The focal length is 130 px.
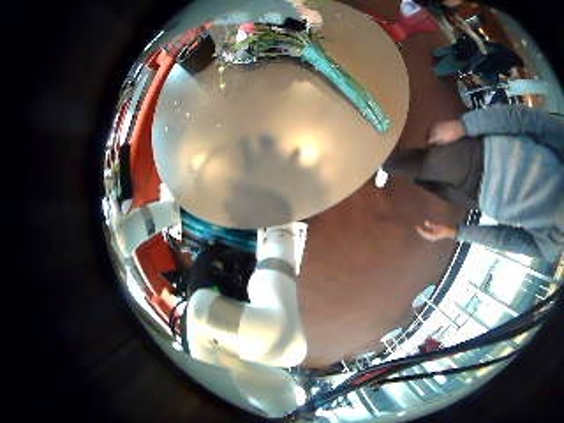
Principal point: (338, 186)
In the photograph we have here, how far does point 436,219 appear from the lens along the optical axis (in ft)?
5.141

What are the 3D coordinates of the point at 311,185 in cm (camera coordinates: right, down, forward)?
(-6.3, -0.1, 29.4)

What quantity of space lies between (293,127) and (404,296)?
8.746ft

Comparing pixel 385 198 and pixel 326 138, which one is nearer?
pixel 326 138

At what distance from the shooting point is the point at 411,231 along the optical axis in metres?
1.448

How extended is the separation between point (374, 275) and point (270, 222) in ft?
5.216

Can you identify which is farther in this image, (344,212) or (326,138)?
(344,212)

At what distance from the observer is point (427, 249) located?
5.203ft

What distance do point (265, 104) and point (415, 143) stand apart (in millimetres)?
1533

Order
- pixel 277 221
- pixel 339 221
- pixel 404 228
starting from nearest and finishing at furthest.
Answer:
pixel 277 221
pixel 339 221
pixel 404 228

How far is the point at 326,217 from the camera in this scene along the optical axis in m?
1.153

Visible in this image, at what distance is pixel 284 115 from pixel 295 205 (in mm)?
205

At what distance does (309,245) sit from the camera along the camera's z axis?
113.6 cm

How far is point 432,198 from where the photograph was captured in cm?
150.0

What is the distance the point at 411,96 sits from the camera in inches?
49.70

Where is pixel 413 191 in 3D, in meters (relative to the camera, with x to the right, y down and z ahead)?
(0.853, 0.056, 1.389)

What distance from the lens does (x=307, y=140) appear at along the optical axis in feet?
0.922

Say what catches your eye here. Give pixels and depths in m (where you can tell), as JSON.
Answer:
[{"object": "bouquet", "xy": [291, 39]}, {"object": "round table", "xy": [282, 133], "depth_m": 0.266}]
